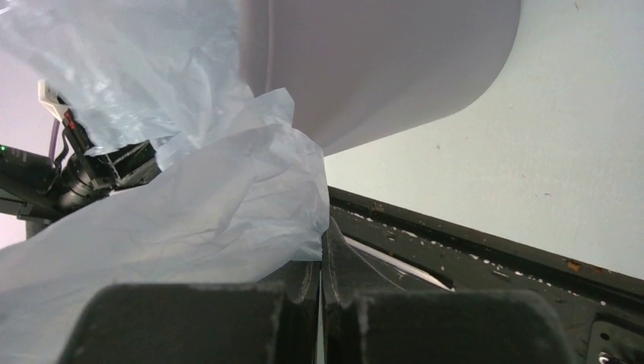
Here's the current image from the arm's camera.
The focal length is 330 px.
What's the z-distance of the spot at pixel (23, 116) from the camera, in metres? 0.628m or so.
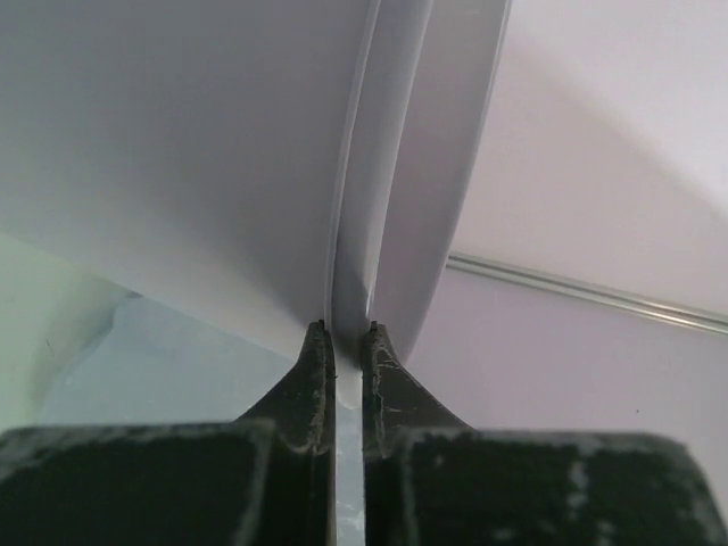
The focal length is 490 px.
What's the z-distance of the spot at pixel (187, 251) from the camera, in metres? 0.167m or so.
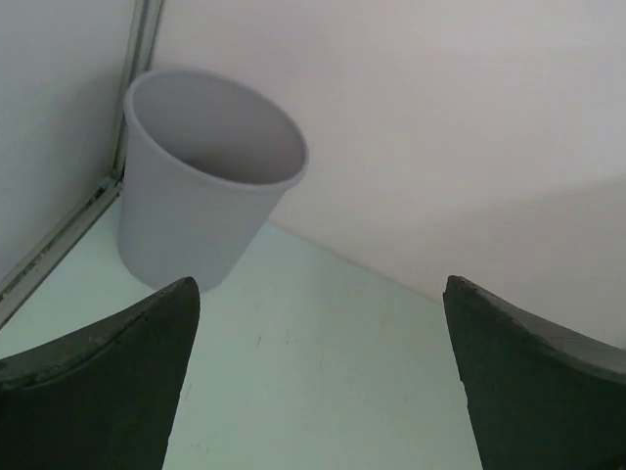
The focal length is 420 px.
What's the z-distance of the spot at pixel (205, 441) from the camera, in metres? 0.550m or so.
